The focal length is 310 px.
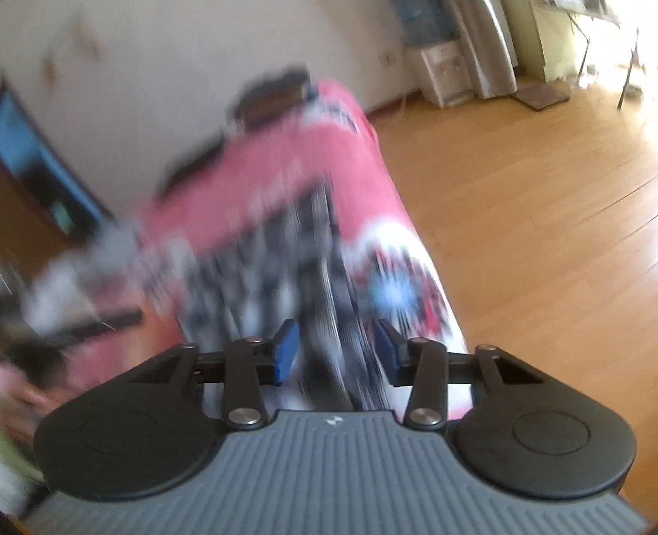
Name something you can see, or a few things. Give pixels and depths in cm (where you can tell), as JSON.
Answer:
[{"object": "bedspread", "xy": [288, 165], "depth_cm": 60.1}, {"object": "water dispenser", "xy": [444, 62]}]

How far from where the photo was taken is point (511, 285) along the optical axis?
754 mm

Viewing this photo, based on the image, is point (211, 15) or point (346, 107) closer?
point (346, 107)

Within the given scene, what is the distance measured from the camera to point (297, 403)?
24.9cm

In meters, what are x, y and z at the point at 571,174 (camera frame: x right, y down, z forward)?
(0.856, -0.308, 0.841)

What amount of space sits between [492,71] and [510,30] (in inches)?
14.49

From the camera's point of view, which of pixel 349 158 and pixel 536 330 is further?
pixel 536 330

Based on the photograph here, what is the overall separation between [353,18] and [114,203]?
211.6 cm

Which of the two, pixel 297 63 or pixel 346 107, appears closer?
pixel 346 107

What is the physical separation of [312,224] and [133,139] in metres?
1.965

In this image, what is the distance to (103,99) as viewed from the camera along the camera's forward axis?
4.500ft

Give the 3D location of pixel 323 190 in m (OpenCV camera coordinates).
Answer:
(-0.018, -0.098, 0.428)

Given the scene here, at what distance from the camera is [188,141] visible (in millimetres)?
1720

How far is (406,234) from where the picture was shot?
1.175 ft

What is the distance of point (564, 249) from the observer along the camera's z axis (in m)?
0.725

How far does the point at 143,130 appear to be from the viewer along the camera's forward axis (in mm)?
1603

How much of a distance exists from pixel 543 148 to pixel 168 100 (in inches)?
79.30

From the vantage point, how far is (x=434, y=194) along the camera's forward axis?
1113mm
